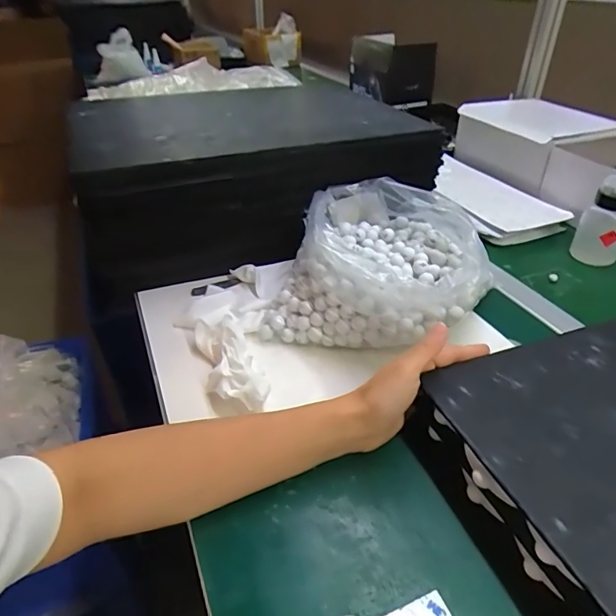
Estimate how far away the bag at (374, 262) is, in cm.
55.4
